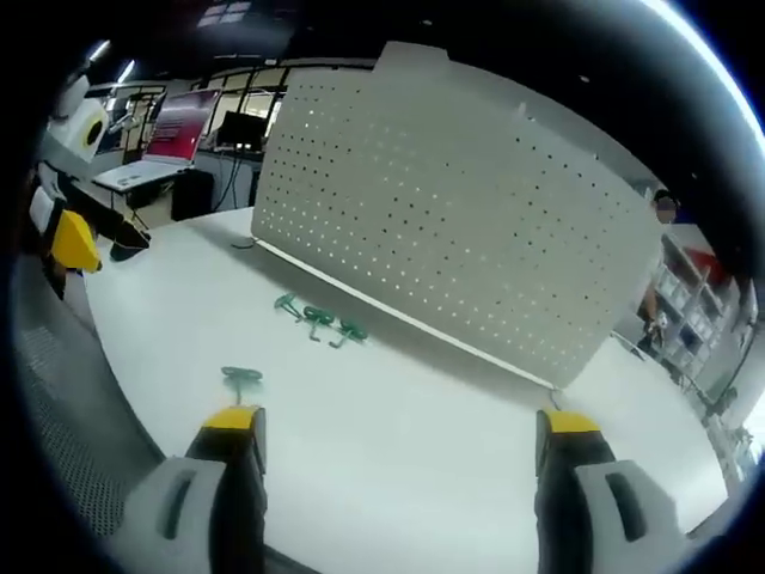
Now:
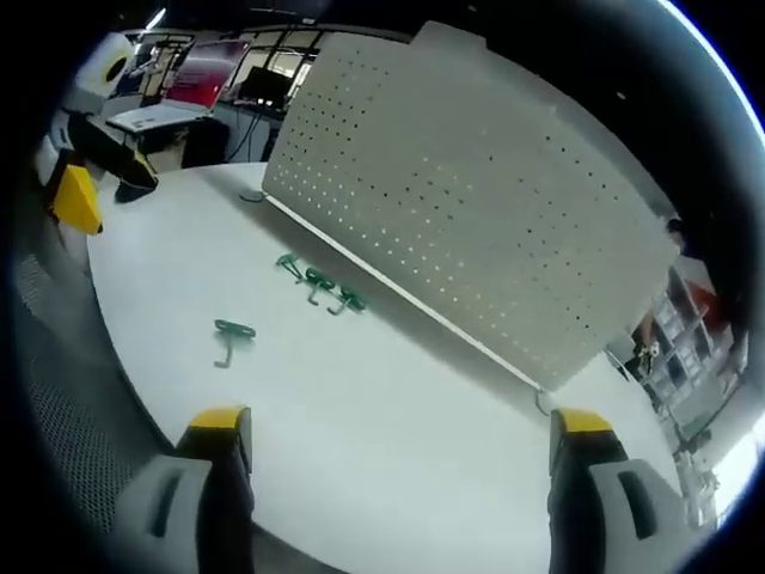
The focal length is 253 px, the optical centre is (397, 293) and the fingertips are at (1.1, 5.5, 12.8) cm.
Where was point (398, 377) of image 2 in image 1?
[407, 399]
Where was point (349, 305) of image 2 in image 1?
[350, 336]
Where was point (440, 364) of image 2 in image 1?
[448, 380]
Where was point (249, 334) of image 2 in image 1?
[256, 376]
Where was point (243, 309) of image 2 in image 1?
[248, 353]
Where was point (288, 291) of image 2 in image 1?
[289, 331]
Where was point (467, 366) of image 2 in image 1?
[477, 378]
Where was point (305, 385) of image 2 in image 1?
[316, 419]
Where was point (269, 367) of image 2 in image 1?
[279, 406]
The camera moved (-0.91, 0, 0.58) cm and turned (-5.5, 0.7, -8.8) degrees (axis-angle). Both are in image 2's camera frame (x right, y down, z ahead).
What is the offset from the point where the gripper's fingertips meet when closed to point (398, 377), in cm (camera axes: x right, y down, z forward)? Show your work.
Match in image 1: (407, 399)
Lens distortion: small
Corrected for the turn = (407, 399) rotated by (5.5, -0.7, 8.8) degrees = (390, 372)
Shift in x = 390 − 398 = -8 px, too small to triangulate
Estimated depth ≈ 28.4 cm
Right of the camera ≈ 0.1 cm
Down from the camera ≈ 9.7 cm
From the fingertips = (right, down, depth) − fingertips = (0.1, 9.7, 28.4) − (1.1, 5.5, 12.8) = (-1.0, 4.2, 15.6) cm
Between the fingers? no
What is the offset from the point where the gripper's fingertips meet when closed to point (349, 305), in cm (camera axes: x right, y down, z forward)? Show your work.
Match in image 1: (350, 336)
Lens distortion: small
Corrected for the turn = (350, 336) rotated by (5.5, -0.7, 8.8) degrees = (343, 304)
Shift in x = 343 − 349 = -6 px, too small to triangulate
Estimated depth ≈ 33.9 cm
Right of the camera = (x − centre x) × depth ÷ focal length = (349 − 397) × 33.9 ÷ 253 = -6.4 cm
Down from the camera = (y − centre y) × depth ÷ focal length = (305 − 293) × 33.9 ÷ 253 = 1.6 cm
From the fingertips = (right, down, depth) − fingertips = (-6.4, 1.6, 33.9) − (1.1, 5.5, 12.8) = (-7.5, -3.9, 21.1) cm
Between the fingers? no
